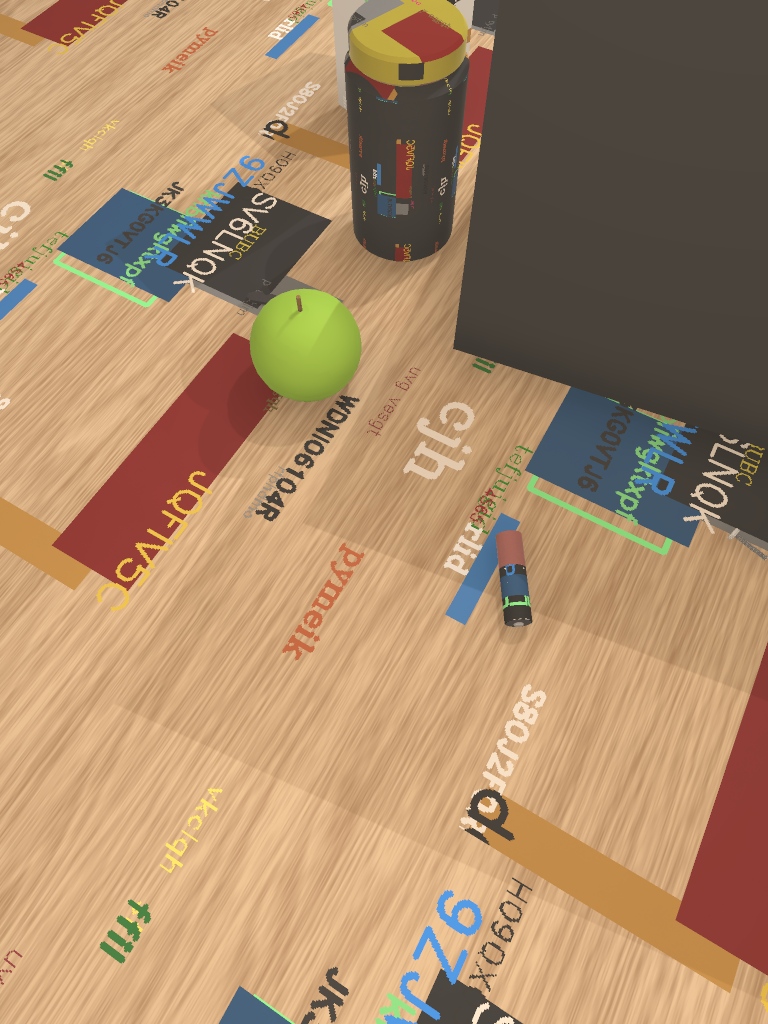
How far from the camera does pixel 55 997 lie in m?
0.288

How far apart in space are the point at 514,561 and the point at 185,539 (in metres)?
0.182

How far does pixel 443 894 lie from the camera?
30.4 centimetres

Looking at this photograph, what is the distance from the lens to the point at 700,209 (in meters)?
0.296

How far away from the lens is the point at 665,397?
0.402 metres

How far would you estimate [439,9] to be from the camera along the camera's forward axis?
1.207 ft

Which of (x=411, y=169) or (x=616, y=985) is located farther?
(x=411, y=169)

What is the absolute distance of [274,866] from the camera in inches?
12.17

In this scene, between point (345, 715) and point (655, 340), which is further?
point (655, 340)

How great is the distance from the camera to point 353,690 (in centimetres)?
34.4

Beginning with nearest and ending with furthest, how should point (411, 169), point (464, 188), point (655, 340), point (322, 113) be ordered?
1. point (655, 340)
2. point (411, 169)
3. point (464, 188)
4. point (322, 113)

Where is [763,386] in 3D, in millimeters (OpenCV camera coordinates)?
(205, -68, 366)

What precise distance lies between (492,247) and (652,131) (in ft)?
0.321

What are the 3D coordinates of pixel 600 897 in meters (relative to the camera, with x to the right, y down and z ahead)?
(0.097, 0.172, 0.303)

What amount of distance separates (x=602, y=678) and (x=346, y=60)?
1.192ft

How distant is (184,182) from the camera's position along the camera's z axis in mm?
510

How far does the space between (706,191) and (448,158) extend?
17.2cm

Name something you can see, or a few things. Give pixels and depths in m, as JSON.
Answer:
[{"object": "bolt", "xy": [747, 544], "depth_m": 0.373}]
